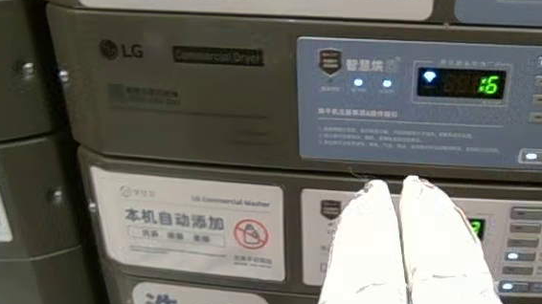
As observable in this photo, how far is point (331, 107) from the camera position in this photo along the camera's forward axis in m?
0.526

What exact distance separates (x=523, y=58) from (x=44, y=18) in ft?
1.398

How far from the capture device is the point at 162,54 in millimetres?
544

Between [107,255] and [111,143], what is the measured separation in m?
0.133

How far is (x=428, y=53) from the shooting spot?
49.1 centimetres

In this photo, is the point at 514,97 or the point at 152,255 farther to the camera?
the point at 152,255

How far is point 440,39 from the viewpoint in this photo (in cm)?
48.6

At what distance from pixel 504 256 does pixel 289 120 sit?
230 millimetres

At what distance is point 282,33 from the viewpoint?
1.673 feet

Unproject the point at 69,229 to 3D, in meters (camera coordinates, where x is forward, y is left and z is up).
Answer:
(0.704, 0.213, -0.085)

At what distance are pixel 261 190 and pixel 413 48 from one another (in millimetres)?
185

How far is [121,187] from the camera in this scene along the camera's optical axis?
615 mm

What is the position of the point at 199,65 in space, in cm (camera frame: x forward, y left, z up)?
(54.0, 5.6, 6.9)

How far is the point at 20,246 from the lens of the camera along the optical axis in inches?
27.26

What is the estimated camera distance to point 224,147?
0.567m

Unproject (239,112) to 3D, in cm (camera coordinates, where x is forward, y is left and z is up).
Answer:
(54.8, 2.4, 3.2)

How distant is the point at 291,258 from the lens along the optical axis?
1.971ft

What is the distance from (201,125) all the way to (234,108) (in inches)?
1.37

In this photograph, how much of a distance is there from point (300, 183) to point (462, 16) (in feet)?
0.639
